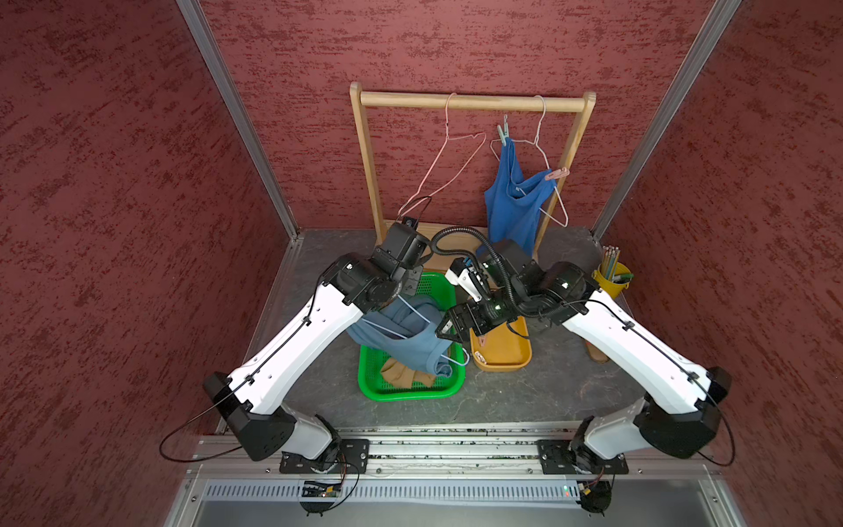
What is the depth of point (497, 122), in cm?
92.6
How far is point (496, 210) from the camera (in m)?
0.978
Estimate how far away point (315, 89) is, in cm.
85.9
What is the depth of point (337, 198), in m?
1.148
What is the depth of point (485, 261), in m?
0.501
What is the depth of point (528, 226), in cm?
85.9
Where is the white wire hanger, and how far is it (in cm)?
(565, 225), 74.4 cm
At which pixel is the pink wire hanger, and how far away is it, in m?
(483, 134), 0.946 m
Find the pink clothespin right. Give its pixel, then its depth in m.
(561, 173), 0.729 m
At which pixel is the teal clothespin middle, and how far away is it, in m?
(504, 136), 0.867 m
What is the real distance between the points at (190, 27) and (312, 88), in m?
0.276
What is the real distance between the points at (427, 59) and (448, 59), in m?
0.054
